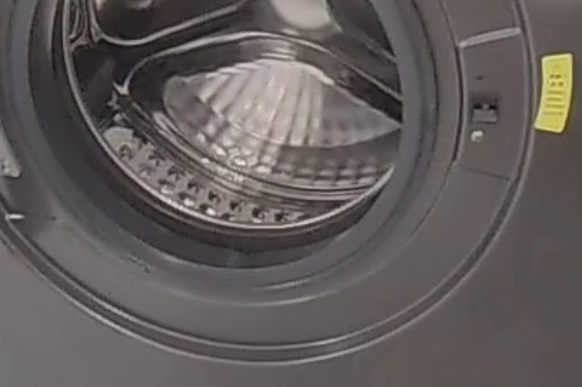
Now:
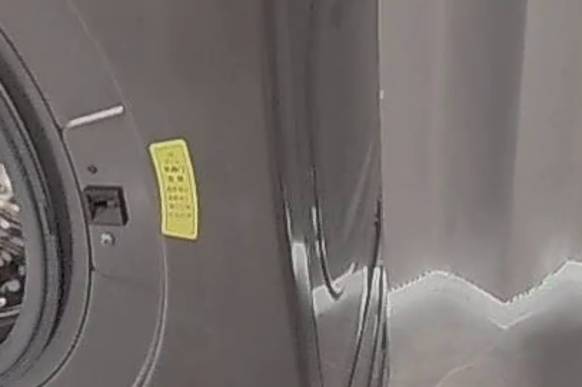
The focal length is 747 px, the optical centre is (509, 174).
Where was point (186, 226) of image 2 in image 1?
[557, 122]
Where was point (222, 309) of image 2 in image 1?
[565, 190]
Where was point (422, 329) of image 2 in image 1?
hidden
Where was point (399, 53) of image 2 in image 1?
hidden
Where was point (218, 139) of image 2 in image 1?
out of view
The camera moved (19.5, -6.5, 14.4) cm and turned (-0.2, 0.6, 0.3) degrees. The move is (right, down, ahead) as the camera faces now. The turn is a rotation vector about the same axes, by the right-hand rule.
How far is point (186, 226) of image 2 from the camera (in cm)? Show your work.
Same point in image 1: (557, 122)
Lens distortion: too large to triangulate
Depth by eye ≈ 37.1 cm
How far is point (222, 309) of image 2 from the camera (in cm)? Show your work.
Same point in image 1: (565, 190)
Lens distortion: too large to triangulate
Depth by eye ≈ 39.7 cm
